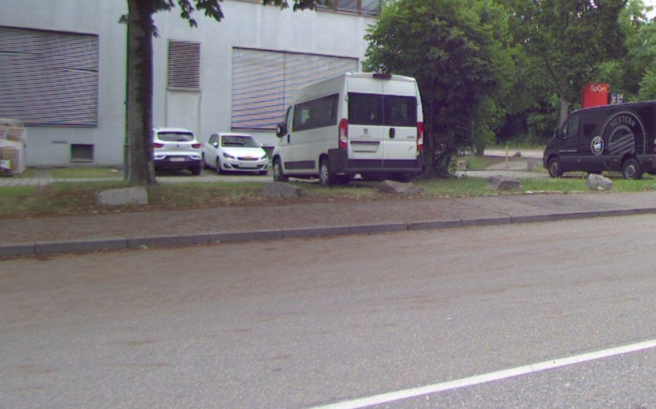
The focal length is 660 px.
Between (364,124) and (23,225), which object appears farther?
(364,124)

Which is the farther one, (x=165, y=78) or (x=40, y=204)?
(x=165, y=78)

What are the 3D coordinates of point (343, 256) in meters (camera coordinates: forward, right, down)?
(8.19, 0.21, 0.60)

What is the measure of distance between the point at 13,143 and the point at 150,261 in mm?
16592

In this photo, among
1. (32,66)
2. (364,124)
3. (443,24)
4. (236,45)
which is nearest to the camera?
(364,124)

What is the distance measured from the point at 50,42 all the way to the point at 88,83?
6.06ft

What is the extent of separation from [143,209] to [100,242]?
2.38 meters

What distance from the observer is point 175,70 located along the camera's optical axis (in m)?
28.6

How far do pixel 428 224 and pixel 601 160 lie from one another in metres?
11.1

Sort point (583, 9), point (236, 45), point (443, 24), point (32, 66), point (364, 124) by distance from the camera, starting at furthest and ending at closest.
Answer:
point (236, 45), point (32, 66), point (583, 9), point (443, 24), point (364, 124)

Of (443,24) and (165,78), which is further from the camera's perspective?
(165,78)

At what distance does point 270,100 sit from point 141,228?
68.5ft

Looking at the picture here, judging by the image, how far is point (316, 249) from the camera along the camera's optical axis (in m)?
8.75

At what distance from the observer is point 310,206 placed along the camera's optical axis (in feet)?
38.9

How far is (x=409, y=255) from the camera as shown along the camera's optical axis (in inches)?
325

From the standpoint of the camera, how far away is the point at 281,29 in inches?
1177

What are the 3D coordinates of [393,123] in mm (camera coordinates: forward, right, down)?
(14666, 1440, -1710)

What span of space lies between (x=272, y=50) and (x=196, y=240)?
2160 cm

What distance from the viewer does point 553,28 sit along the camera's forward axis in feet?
85.2

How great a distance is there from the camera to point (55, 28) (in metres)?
27.2

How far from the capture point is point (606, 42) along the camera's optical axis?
88.1 ft

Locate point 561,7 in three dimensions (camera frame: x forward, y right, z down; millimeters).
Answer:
(25580, 9511, -7746)

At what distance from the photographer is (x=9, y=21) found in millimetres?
26483
